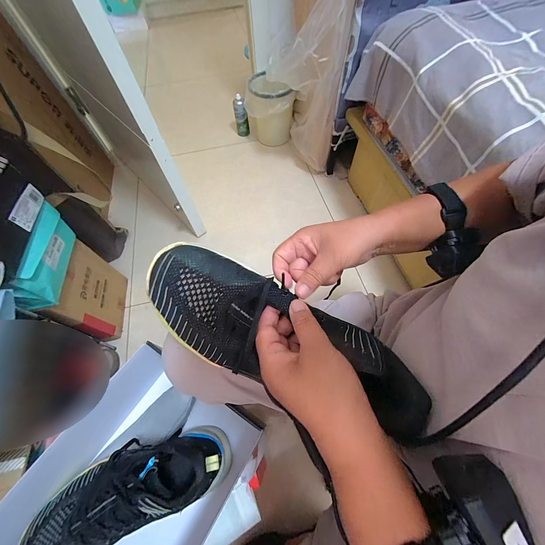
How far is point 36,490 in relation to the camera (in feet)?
1.180

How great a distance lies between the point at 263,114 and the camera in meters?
1.028

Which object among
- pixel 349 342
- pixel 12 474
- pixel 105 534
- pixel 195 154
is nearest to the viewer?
pixel 349 342

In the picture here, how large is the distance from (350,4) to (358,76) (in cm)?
15.4

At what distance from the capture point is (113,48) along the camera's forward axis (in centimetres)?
45.3

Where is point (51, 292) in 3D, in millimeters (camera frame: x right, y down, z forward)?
(-473, 44, 511)

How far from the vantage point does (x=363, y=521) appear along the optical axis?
0.441ft

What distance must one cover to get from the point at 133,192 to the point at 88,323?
0.645 metres

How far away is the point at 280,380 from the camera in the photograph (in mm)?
181

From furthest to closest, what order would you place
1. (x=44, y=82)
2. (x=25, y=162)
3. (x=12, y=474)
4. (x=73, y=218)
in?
(x=44, y=82), (x=73, y=218), (x=25, y=162), (x=12, y=474)

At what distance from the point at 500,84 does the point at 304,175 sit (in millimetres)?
696

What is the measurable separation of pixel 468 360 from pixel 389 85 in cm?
69.1

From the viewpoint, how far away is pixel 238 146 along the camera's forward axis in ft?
3.692

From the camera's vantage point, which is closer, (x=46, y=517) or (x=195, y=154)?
(x=46, y=517)

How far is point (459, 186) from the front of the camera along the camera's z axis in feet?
0.892

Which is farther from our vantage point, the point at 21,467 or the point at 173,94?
the point at 173,94

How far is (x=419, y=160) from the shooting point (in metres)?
0.549

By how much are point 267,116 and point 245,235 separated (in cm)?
55.6

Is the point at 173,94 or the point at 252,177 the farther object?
the point at 173,94

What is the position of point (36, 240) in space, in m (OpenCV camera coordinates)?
(-0.493, -0.068, 0.498)

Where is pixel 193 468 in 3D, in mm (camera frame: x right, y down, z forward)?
(-104, 259, 314)

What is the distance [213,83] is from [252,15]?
0.630 metres

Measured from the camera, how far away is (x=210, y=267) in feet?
0.738
